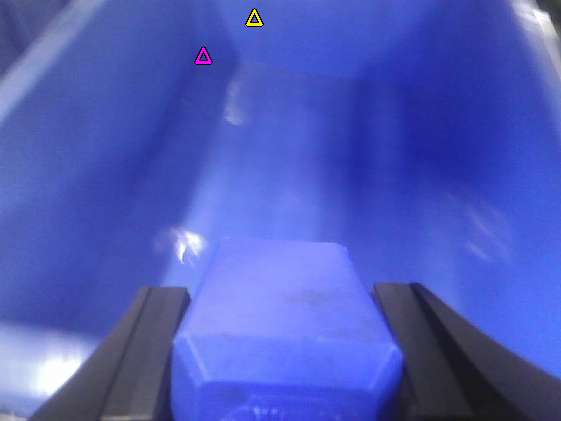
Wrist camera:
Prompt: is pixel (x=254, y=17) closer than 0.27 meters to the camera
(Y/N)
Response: N.

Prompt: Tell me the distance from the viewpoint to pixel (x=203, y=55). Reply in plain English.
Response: 0.541 meters, roughly.

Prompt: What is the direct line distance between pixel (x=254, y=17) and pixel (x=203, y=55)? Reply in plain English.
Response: approx 0.078 meters

